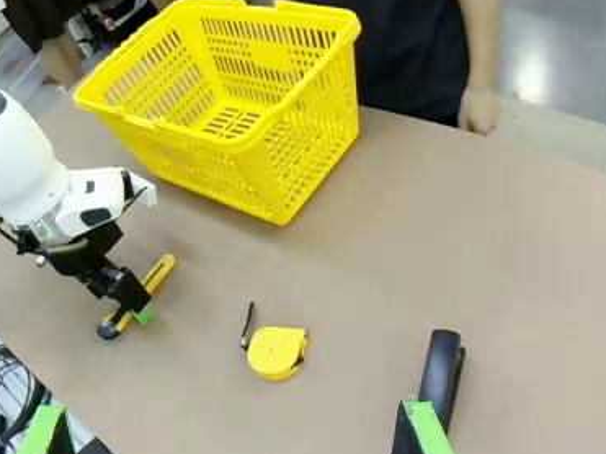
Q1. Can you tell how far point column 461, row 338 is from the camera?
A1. 0.606 m

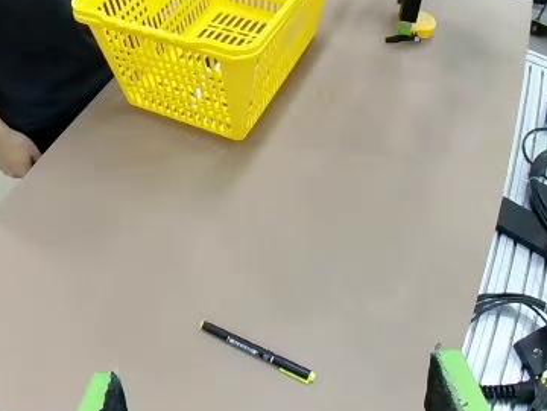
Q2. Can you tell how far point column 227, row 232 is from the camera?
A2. 0.656 m

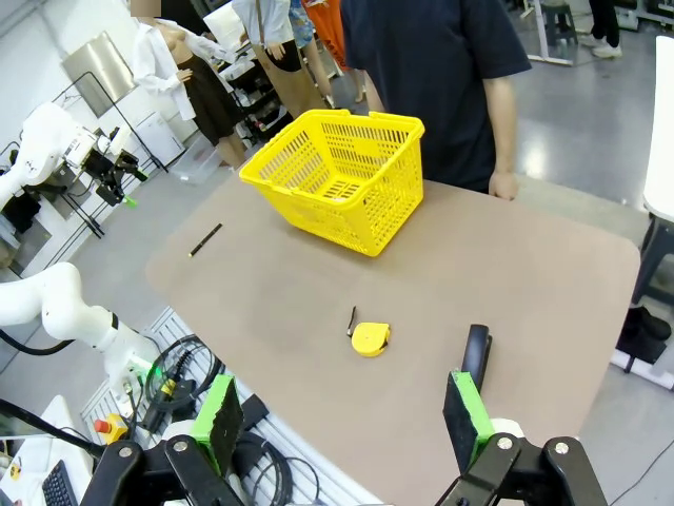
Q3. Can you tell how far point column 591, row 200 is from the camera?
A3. 1.699 m

